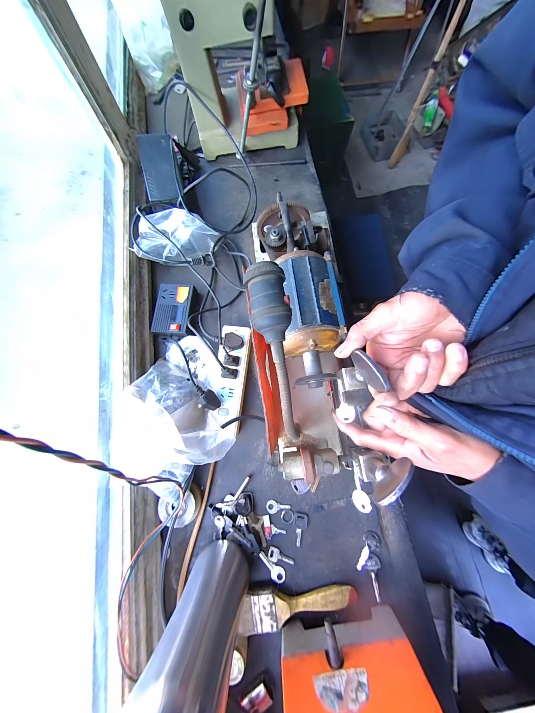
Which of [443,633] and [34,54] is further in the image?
[34,54]

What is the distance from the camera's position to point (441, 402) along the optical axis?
215mm

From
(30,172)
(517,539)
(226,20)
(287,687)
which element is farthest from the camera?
(30,172)

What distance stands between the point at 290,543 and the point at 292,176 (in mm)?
715

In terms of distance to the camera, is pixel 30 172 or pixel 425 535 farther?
pixel 30 172

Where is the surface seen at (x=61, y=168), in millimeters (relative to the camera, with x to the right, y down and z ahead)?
(-1138, -1043, 1255)

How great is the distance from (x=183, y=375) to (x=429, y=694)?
1.533 ft

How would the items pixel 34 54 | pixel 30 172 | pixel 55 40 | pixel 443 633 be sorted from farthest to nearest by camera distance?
pixel 30 172
pixel 34 54
pixel 443 633
pixel 55 40

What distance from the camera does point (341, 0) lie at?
97.5 cm

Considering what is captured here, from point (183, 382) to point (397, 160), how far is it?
174.7cm

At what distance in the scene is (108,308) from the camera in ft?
1.163

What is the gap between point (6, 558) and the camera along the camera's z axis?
0.571 meters

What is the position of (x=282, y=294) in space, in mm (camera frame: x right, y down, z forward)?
(13, -56, 206)

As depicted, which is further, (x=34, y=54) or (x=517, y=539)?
(x=34, y=54)

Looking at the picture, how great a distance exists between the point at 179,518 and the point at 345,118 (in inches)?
60.69

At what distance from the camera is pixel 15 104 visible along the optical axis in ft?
3.404

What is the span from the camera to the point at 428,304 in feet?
0.668

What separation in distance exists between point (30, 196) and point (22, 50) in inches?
23.16

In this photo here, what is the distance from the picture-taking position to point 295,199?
1.644 feet

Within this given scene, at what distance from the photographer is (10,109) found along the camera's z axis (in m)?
1.044

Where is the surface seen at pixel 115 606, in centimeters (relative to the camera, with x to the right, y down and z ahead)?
(-18.8, 31.0, 28.1)

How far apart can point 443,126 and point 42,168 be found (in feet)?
7.176

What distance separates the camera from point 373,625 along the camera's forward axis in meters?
0.304
